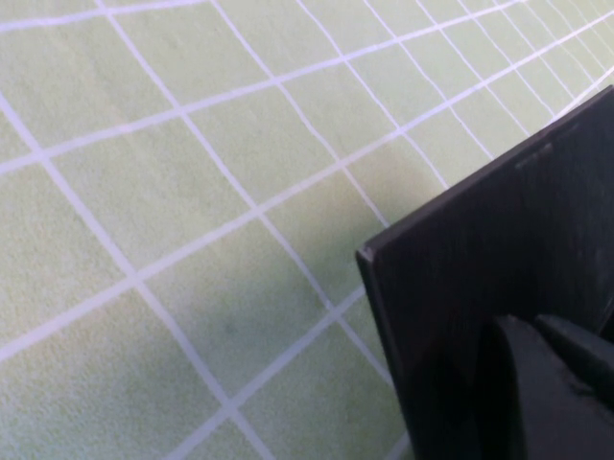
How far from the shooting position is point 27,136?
0.147m

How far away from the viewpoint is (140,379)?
0.132m

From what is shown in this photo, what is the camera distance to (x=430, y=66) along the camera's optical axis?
0.284 m

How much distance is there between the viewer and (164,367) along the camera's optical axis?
0.447 feet

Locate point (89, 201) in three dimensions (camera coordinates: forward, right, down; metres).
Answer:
(0.147, -0.054, -0.009)

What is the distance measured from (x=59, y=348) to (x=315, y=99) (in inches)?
5.28

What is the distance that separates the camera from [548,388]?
0.266ft

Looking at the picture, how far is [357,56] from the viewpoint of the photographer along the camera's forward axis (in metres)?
0.252

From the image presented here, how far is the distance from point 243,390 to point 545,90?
28.9cm

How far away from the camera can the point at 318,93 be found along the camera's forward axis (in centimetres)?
22.3

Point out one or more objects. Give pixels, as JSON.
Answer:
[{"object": "lid", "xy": [499, 260]}]

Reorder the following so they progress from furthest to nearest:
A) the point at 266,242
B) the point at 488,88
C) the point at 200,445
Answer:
the point at 488,88 → the point at 266,242 → the point at 200,445

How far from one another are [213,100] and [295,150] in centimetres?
3.2

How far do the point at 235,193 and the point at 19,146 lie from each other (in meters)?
0.059

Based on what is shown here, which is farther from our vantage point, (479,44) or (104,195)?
(479,44)

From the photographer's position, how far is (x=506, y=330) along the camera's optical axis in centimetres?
10.1

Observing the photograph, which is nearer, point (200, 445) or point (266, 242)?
point (200, 445)

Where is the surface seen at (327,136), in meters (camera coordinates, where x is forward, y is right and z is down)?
(0.213, 0.009, -0.037)
